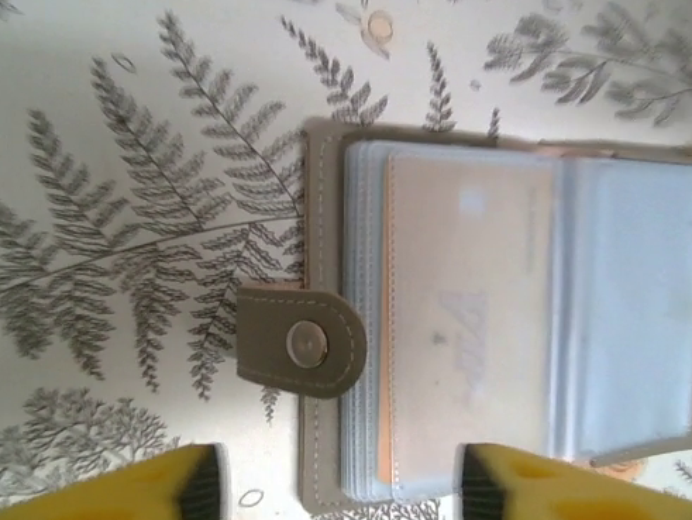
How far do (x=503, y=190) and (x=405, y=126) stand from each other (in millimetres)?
33

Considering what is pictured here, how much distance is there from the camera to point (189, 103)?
0.431 ft

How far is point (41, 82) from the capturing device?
0.119m

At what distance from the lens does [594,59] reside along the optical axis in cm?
18.1

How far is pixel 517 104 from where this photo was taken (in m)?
0.169

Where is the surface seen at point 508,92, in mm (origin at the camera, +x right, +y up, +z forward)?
(49, 51, 168)

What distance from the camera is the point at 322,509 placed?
149 mm

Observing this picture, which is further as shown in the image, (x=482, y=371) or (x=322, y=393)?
(x=482, y=371)

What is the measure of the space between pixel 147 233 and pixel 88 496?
0.071 meters

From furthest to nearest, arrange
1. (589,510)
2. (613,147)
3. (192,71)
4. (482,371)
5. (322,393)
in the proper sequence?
1. (613,147)
2. (482,371)
3. (192,71)
4. (322,393)
5. (589,510)

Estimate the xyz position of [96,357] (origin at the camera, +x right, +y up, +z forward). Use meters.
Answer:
(-0.058, -0.023, 0.125)

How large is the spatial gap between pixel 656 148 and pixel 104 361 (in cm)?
18.9

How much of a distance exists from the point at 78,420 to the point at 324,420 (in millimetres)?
60

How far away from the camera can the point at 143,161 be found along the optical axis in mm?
128

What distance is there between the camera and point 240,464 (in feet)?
0.459

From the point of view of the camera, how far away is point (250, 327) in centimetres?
12.3

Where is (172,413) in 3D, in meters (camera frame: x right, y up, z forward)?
(-0.043, -0.038, 0.133)

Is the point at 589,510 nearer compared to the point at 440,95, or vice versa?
the point at 589,510

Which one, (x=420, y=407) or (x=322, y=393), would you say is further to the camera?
(x=420, y=407)

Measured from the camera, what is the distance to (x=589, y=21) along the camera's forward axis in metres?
0.179

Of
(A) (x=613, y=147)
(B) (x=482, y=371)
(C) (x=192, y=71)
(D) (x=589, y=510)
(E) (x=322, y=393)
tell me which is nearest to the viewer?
(D) (x=589, y=510)

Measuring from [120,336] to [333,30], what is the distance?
0.094 metres
